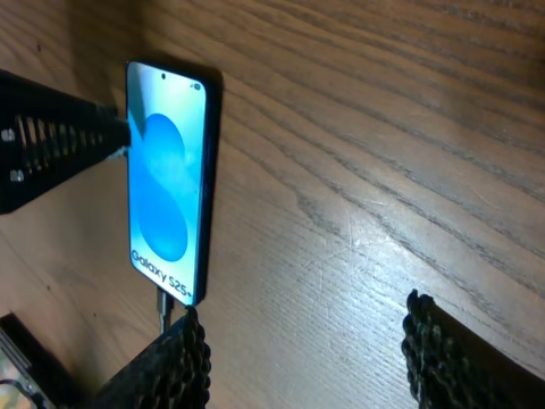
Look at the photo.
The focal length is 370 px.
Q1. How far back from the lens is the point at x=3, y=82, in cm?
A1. 20.2 cm

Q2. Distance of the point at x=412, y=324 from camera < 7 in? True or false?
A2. True

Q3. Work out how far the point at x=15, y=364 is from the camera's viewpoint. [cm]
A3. 52.2 cm

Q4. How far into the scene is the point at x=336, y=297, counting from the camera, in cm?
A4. 19.3 cm

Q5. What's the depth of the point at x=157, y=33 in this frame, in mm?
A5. 218 mm

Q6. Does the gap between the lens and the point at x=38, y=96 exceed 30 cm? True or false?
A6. False

